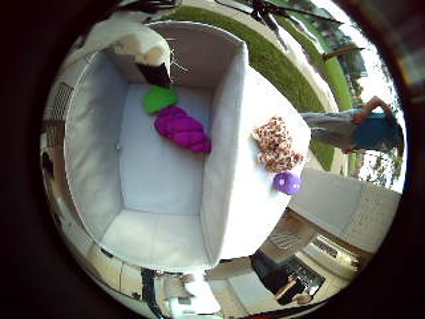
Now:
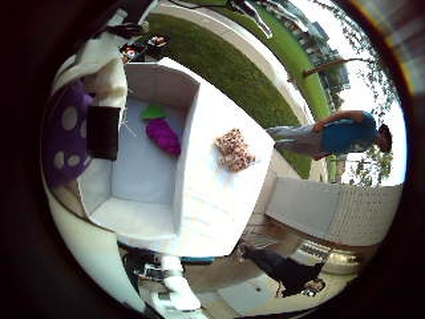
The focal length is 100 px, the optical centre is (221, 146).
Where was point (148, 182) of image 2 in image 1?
[167, 191]
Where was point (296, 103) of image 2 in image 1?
[319, 87]
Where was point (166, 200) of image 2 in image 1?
[193, 209]
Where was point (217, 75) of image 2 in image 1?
hidden
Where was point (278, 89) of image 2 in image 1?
[300, 71]
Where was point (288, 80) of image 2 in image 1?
[309, 62]
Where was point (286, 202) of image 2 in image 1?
[308, 195]
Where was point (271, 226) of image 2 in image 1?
[289, 218]
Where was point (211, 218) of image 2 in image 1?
[243, 223]
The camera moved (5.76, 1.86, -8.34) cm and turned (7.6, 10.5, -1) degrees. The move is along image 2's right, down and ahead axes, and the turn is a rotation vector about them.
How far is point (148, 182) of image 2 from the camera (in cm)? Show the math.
Same point in image 1: (167, 191)
Lens distortion: too large to triangulate
Estimated depth ≈ 24.9 cm
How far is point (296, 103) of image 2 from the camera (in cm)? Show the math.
Same point in image 1: (319, 87)
Lens distortion: too large to triangulate
Estimated depth ≈ 258.4 cm
